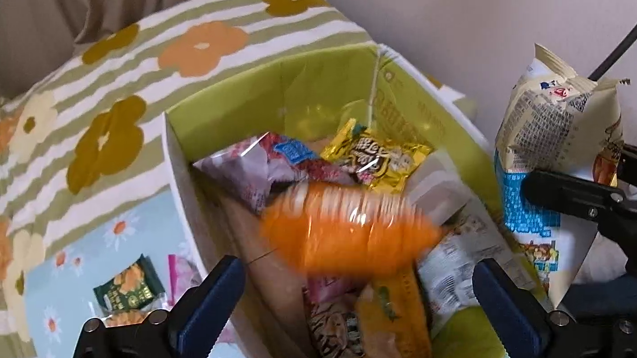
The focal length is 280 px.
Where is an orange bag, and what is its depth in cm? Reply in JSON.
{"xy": [328, 229], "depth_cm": 15.9}
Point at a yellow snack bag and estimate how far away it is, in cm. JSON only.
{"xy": [381, 164], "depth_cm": 27.7}
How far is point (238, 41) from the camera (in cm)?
70.8
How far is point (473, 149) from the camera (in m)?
0.25
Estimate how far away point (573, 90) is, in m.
0.10
